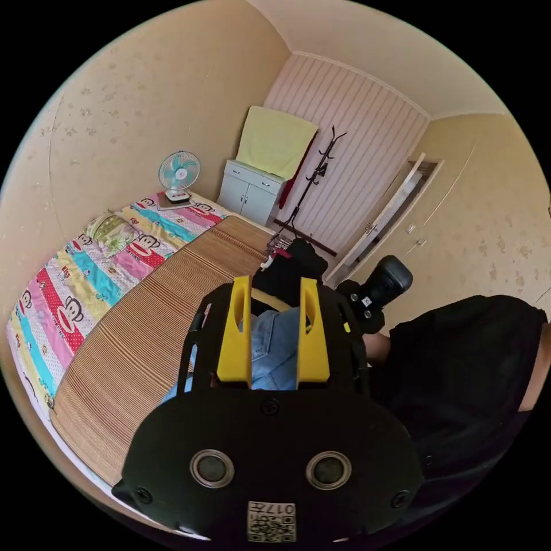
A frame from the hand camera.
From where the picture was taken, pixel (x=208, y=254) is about 40.5 in away.
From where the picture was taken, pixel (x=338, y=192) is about 92.0 in away.
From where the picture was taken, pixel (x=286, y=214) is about 107.7 in away.
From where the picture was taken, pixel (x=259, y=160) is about 82.9 in away.
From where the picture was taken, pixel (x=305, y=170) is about 87.4 in away.
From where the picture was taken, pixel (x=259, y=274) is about 32.6 in away.
